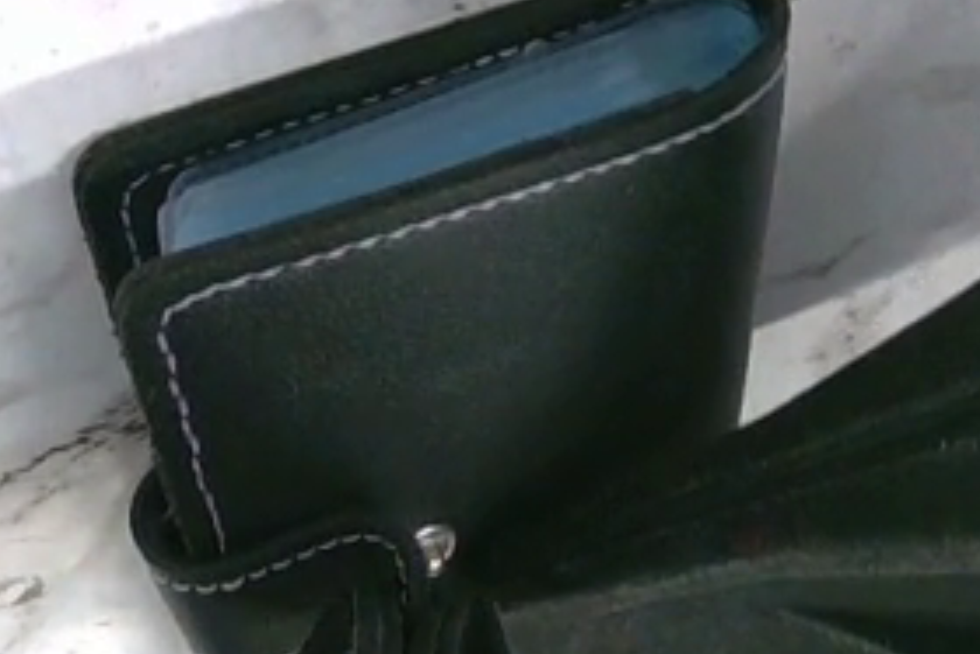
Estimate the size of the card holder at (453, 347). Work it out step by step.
Physical span ≈ 6.9 cm
Opposite edges: (135, 390), (774, 170)
Span in the image = √((774 - 135)² + (390 - 170)²) = 676 px
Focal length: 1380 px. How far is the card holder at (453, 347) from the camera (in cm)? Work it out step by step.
Depth = focal length × physical span / span in the image = 1380 × 6.9 / 676 = 14.1 cm
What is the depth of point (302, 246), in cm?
12.1
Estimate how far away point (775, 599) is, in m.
0.149
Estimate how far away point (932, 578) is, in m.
0.143
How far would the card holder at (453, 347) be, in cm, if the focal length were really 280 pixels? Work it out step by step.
Depth = focal length × physical span / span in the image = 280 × 6.9 / 676 = 2.9 cm
